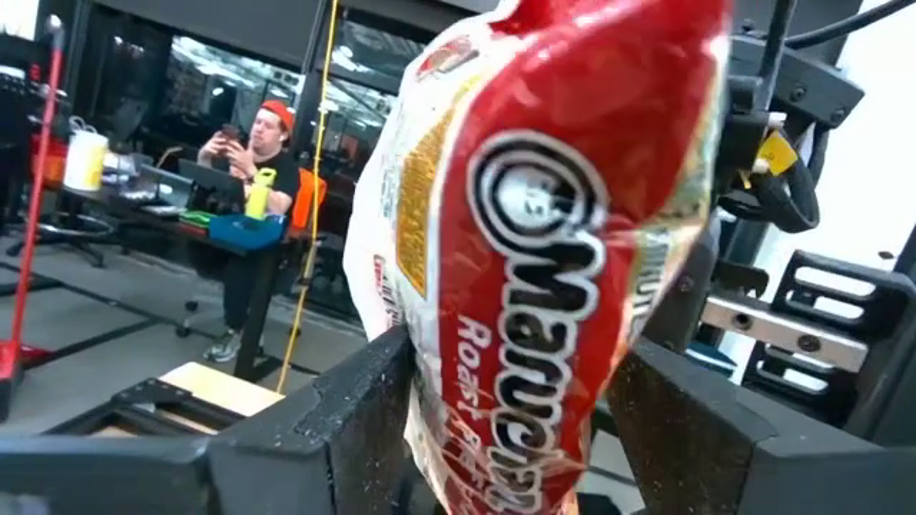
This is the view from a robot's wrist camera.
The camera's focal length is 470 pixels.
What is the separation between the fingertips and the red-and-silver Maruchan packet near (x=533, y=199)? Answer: The red-and-silver Maruchan packet near (x=533, y=199) is 0.053 metres away.
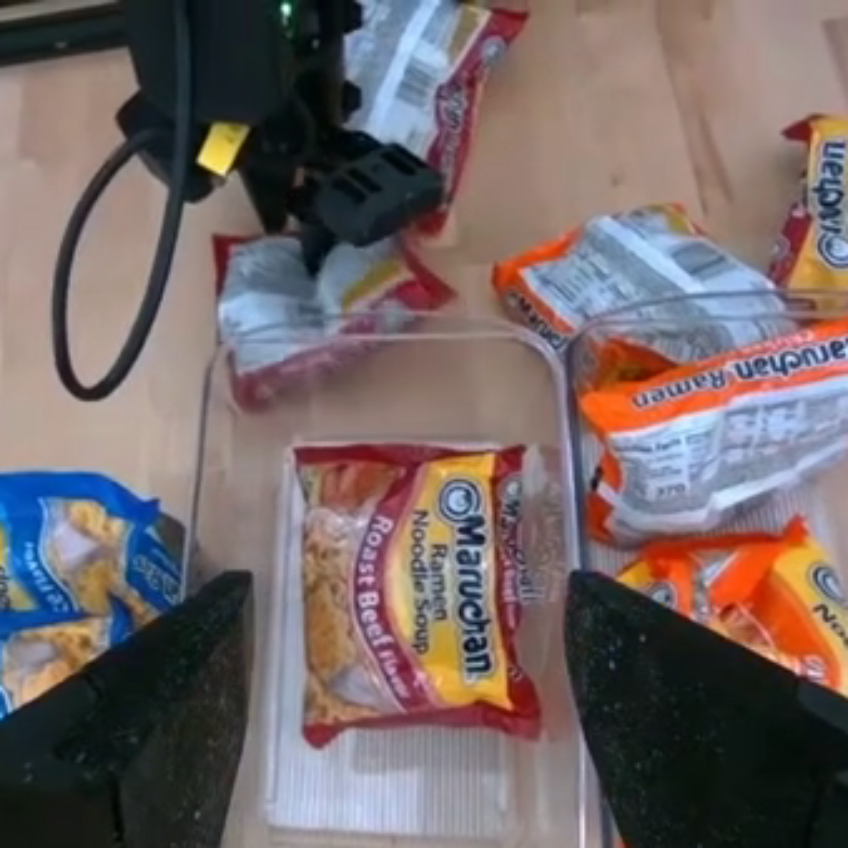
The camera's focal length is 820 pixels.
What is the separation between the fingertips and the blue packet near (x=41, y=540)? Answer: The blue packet near (x=41, y=540) is 0.270 metres away.
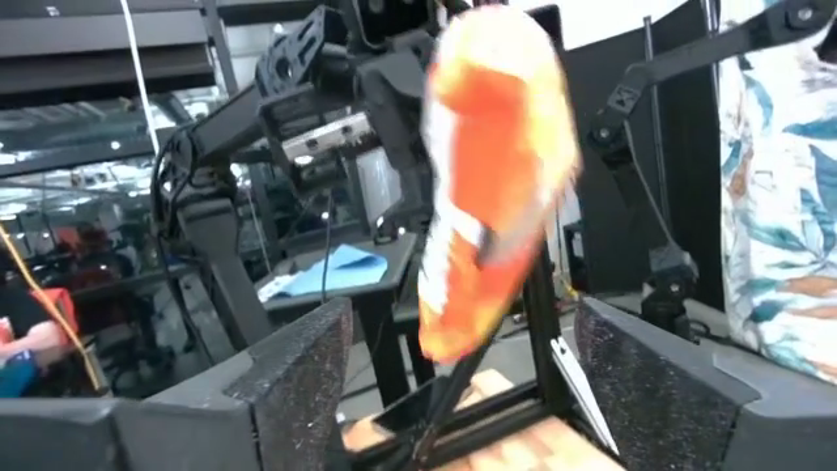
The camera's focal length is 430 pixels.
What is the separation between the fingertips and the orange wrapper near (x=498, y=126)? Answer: The orange wrapper near (x=498, y=126) is 0.052 metres away.
